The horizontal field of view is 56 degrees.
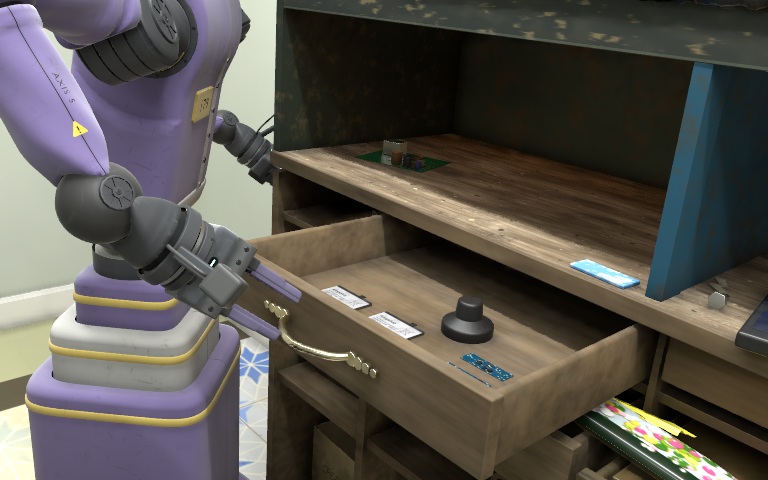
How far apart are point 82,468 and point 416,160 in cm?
66.5

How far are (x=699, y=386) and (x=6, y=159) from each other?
196.8 centimetres

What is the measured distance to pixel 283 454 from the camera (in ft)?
4.609

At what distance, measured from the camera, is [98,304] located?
3.218ft

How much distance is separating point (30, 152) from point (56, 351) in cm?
54.2

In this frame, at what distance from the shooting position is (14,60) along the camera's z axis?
1.644 feet

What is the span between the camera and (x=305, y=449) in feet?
4.734

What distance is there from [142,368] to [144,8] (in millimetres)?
488

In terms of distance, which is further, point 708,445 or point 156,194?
point 156,194

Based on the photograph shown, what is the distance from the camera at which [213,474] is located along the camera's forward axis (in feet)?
3.500

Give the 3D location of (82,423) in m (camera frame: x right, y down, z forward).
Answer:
(-0.412, 0.251, 0.979)

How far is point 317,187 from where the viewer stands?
4.139ft

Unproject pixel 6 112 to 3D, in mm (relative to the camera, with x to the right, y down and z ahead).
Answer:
(-268, -91, 509)

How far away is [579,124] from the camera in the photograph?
123.0 cm

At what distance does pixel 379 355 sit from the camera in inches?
25.68

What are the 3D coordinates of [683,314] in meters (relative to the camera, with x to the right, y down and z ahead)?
(0.283, 0.070, 0.677)

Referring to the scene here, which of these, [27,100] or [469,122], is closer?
[27,100]

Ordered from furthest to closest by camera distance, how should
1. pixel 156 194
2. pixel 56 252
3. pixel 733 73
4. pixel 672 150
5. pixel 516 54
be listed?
pixel 56 252
pixel 516 54
pixel 672 150
pixel 156 194
pixel 733 73

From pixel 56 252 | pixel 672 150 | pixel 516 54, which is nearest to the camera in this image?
pixel 672 150

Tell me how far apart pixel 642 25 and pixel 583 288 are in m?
0.265

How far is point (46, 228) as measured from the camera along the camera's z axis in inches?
85.84

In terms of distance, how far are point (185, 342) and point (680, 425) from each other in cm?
63.2

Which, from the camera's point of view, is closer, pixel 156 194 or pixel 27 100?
pixel 27 100
